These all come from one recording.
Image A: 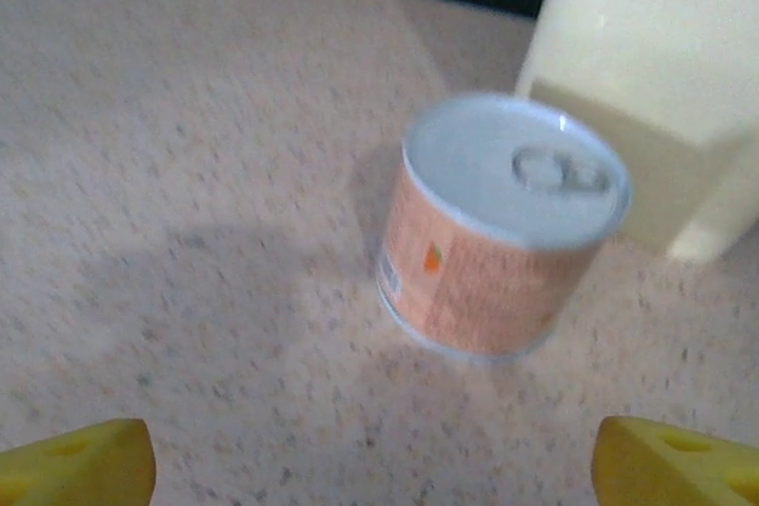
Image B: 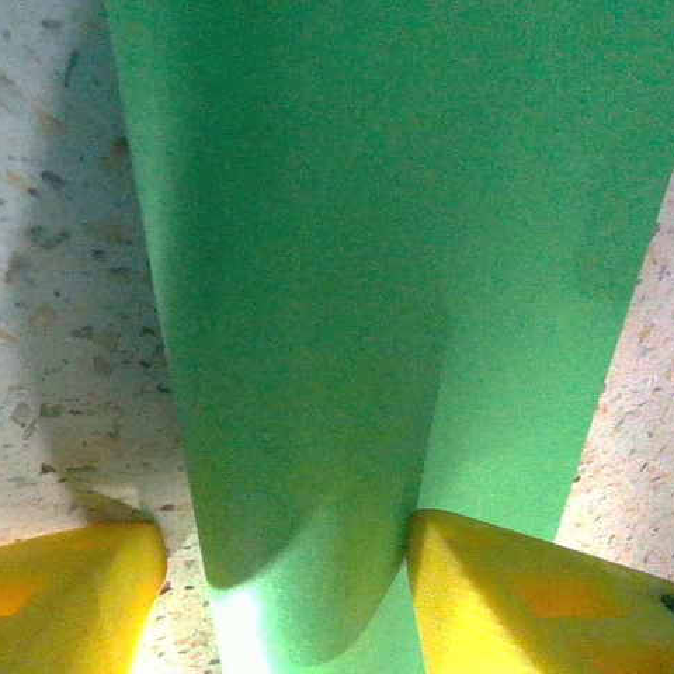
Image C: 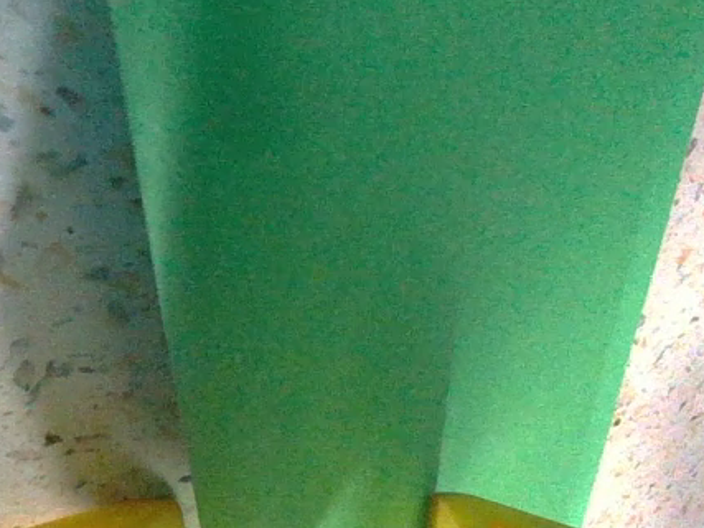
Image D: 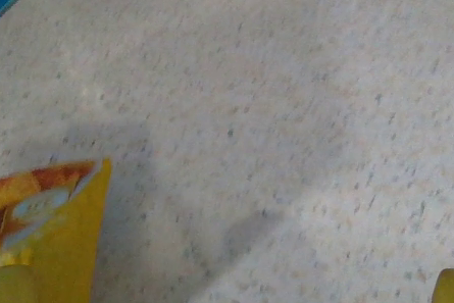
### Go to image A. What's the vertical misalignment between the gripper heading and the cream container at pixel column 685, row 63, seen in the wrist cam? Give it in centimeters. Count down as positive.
-4

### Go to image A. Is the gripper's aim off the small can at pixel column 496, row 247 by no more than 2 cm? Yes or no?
No

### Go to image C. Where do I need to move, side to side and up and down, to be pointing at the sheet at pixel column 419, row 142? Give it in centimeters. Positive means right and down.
[1, -6]

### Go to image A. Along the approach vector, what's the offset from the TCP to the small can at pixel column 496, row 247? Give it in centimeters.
8

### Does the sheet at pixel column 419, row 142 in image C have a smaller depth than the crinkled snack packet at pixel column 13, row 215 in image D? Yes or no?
Yes

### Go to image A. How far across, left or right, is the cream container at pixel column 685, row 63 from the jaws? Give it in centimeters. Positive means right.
11

